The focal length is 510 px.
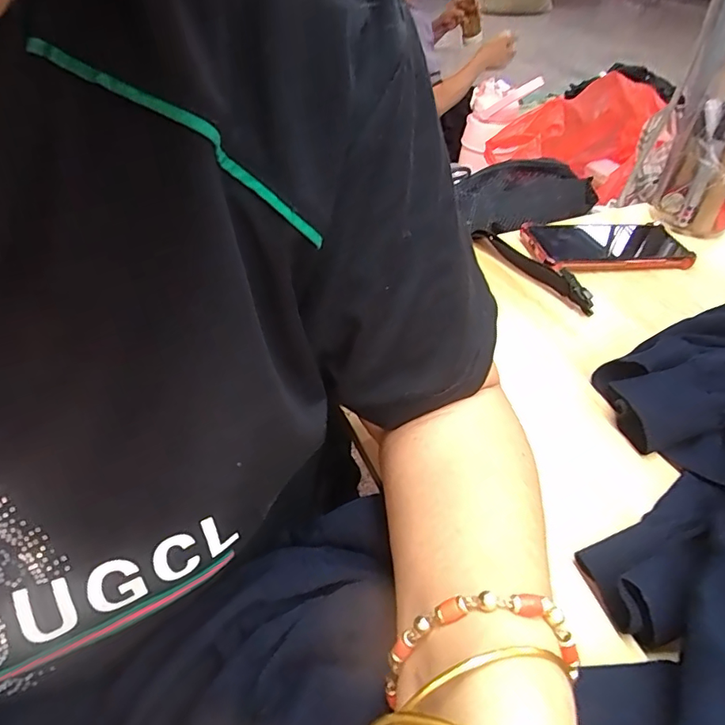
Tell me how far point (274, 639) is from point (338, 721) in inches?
2.01

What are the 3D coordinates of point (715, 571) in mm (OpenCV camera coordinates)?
(179, 105, 259)

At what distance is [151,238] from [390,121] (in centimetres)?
9.3

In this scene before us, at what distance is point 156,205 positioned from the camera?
15.0 cm

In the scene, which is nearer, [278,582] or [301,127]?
[301,127]

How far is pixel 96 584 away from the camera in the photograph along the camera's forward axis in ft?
0.627

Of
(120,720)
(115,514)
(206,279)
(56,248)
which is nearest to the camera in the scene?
(56,248)

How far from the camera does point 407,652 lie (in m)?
0.171

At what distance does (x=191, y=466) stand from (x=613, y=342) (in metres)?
0.379

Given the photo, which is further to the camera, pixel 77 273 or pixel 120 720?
pixel 120 720

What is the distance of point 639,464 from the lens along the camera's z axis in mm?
360

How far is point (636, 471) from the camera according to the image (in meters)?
0.363

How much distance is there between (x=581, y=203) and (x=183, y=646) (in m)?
0.656

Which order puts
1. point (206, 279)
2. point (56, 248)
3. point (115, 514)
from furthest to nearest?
point (115, 514) > point (206, 279) > point (56, 248)

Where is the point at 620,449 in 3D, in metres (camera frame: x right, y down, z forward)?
(0.188, 0.063, 0.374)

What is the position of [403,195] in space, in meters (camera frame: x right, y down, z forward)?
(0.016, -0.064, 0.197)

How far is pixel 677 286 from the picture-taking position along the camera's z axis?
0.515m

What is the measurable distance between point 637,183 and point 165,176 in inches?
31.27

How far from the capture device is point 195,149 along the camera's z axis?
0.145 meters

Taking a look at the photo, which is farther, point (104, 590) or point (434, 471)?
point (434, 471)

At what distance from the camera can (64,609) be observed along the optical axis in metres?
0.189

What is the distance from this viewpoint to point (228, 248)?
16.4 cm

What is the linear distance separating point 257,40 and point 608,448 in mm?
356
